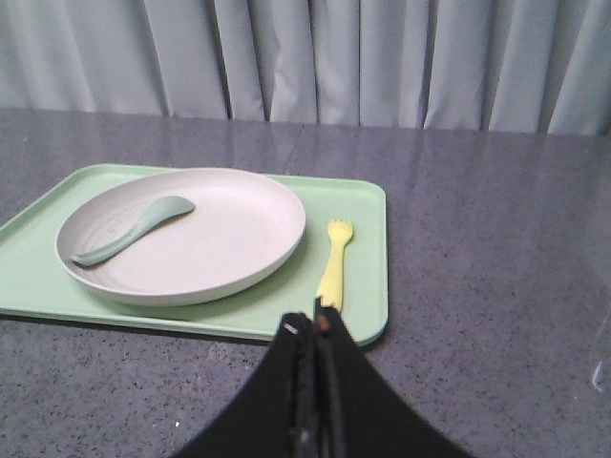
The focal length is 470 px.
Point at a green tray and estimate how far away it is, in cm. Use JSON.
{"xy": [36, 288], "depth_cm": 39.9}
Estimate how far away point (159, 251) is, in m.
0.44
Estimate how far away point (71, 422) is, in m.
0.29
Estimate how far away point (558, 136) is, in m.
0.72
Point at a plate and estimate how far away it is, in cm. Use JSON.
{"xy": [244, 226], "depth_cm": 48.2}
